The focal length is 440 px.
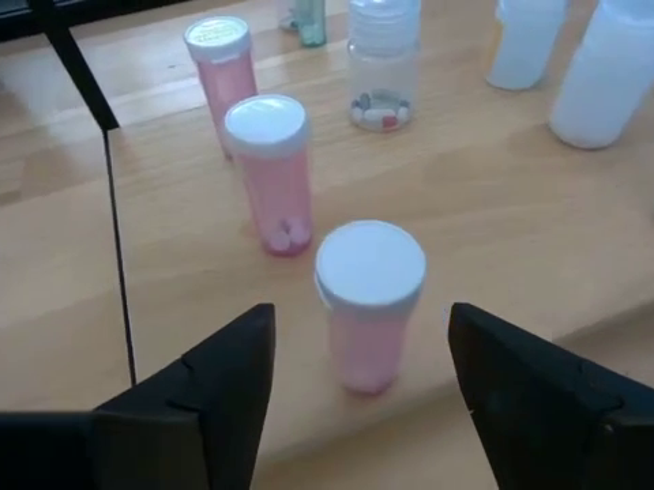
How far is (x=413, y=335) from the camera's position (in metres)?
0.16

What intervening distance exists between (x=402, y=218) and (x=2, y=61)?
40.0 cm

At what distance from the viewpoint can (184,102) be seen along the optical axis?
0.33 m

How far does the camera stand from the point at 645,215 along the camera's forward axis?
19.2 centimetres

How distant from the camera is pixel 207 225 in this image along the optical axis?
196 mm

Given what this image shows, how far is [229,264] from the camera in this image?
18.1 centimetres

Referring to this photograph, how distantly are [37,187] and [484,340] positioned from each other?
0.968 ft

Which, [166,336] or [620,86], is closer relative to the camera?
[166,336]

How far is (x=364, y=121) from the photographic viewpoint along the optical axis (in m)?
0.23

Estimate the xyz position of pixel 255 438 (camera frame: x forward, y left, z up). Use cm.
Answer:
(8.7, 1.4, -3.9)

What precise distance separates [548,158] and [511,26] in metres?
0.07

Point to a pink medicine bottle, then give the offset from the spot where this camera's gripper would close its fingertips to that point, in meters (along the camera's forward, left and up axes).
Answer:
(369, 306), offset (-0.008, -0.002, 0.006)

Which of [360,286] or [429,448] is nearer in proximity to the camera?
[360,286]

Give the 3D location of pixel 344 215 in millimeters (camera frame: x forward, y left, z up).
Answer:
(197, -7, 13)

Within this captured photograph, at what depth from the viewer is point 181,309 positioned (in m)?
0.17

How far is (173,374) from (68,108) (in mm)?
342

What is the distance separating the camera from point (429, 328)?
0.530 feet
